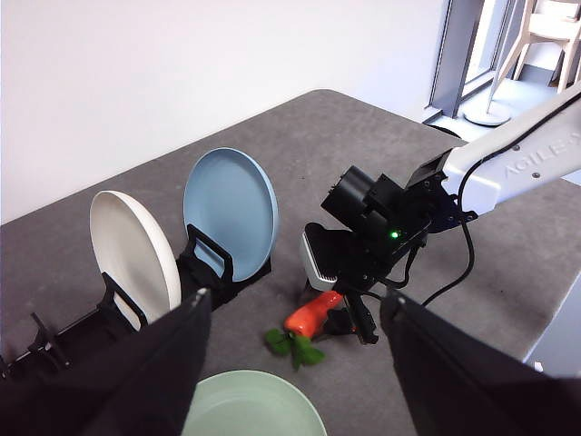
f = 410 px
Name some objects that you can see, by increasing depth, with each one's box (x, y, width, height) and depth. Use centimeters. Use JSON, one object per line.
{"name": "light green plate", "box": [182, 371, 145, 65], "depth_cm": 50.1}
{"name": "black dish rack", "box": [0, 224, 271, 158], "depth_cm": 53.5}
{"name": "white plate", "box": [90, 191, 91, 138], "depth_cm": 56.4}
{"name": "light blue plate", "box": [183, 148, 96, 134], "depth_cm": 65.2}

